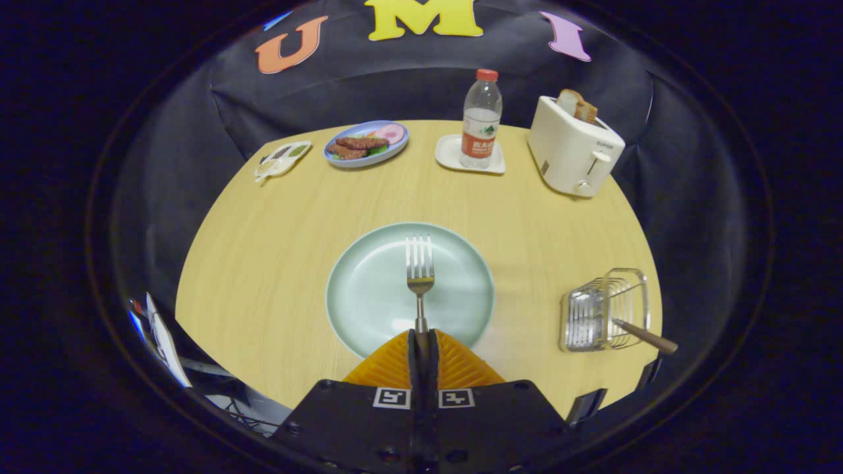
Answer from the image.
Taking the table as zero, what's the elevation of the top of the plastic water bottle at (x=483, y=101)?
It reaches 0.196 m.
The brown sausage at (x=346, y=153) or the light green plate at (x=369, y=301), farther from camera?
The brown sausage is further away.
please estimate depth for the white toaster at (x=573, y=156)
0.262 m from the camera.
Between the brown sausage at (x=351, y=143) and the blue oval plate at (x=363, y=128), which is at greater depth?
Looks like the blue oval plate.
